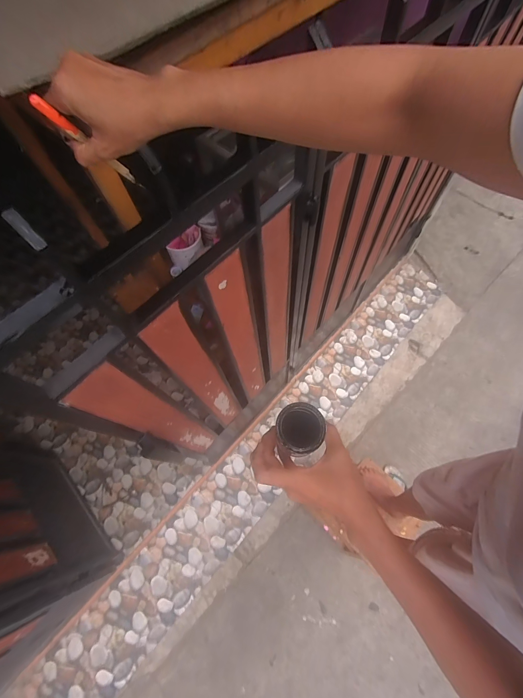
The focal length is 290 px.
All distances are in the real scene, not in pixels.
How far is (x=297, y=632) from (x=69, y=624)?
1.16 m

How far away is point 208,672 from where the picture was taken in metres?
1.47

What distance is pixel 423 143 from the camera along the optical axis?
251 mm

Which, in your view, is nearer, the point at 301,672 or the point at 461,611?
the point at 461,611

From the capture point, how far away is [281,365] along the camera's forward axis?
1.56 meters

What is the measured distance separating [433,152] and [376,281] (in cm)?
223.7

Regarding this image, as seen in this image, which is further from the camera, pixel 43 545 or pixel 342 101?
pixel 43 545

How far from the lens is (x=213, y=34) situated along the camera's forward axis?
1.799 feet

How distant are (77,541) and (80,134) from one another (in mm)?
1735

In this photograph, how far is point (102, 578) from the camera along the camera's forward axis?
58.41 inches

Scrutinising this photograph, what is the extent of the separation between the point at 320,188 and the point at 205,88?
504 mm

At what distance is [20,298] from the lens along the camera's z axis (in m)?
2.21

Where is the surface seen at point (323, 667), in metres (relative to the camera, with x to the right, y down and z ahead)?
(0.314, 1.620, 1.479)

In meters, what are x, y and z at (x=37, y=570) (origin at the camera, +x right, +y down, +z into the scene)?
(-0.865, 0.856, 1.119)

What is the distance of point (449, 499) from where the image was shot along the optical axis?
637 mm

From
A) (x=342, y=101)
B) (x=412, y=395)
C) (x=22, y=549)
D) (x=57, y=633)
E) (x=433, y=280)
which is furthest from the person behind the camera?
(x=433, y=280)

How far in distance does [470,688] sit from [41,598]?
58.03 inches

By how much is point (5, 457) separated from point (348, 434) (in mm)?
1933

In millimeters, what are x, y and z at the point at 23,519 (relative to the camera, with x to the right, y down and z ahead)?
(-984, 706, 1199)

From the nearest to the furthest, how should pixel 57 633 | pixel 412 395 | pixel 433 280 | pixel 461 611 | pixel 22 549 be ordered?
pixel 461 611 → pixel 22 549 → pixel 57 633 → pixel 412 395 → pixel 433 280

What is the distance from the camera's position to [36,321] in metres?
0.37

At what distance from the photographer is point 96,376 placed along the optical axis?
1.683 ft

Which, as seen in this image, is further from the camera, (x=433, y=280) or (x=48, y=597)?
(x=433, y=280)
